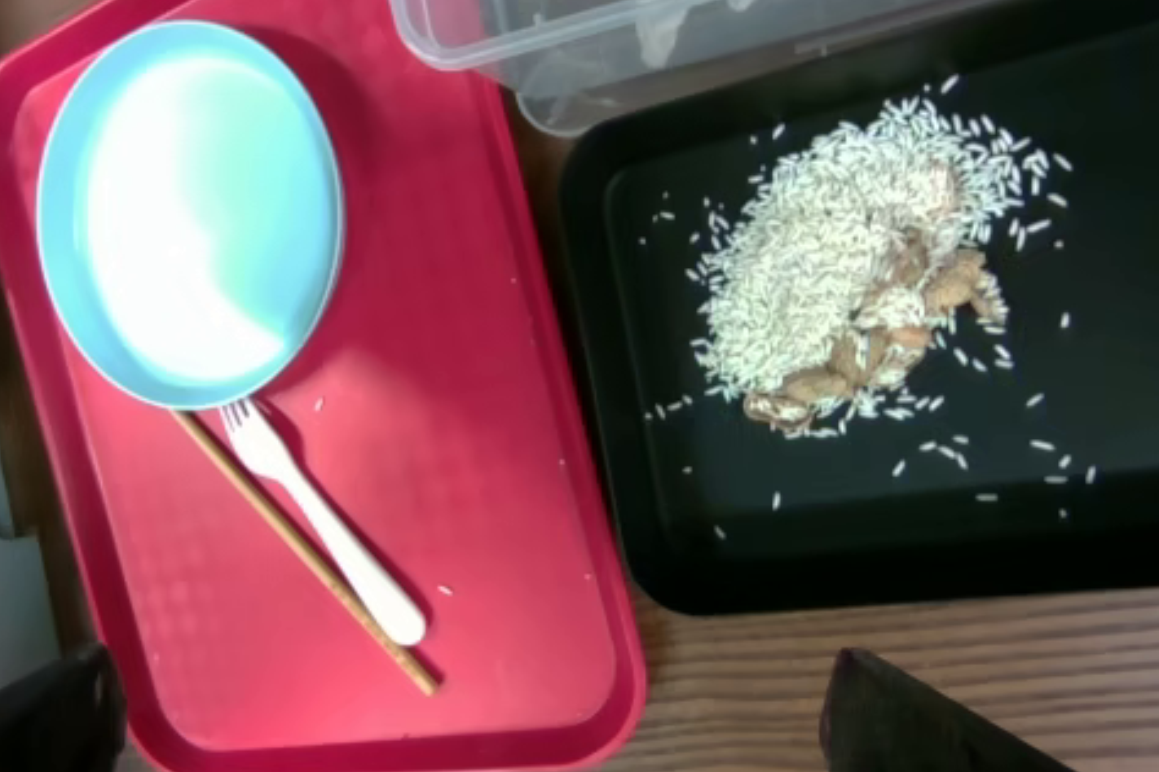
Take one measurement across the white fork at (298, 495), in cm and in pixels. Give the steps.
True size ≈ 15.1 cm
Edges: (226, 405), (417, 644)
Size in pixels = √((417 − 226)² + (644 − 405)²) = 306 px
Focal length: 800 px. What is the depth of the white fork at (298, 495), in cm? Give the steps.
Distance = focal length × true size / size in pixels = 800 × 15.1 / 306 = 39.5 cm
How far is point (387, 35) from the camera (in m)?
0.35
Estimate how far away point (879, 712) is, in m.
0.08
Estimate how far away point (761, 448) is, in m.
0.32
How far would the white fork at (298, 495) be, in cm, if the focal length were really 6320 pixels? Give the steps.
Distance = focal length × true size / size in pixels = 6320 × 15.1 / 306 = 311.9 cm
